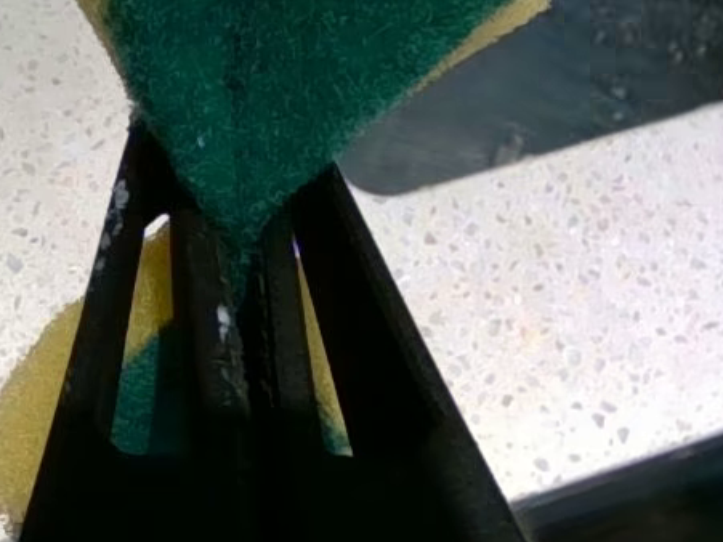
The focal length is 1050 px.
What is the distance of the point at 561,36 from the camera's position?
66.7cm

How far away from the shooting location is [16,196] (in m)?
0.329

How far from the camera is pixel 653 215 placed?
1.173 ft

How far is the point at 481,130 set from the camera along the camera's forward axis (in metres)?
0.621

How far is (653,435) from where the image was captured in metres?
0.328

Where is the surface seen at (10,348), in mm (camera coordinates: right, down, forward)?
(-107, 24, 308)

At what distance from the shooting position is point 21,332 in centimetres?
31.0

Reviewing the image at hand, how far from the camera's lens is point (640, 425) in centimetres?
32.9

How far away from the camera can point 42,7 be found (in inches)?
14.25

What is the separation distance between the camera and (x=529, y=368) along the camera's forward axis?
0.329 meters
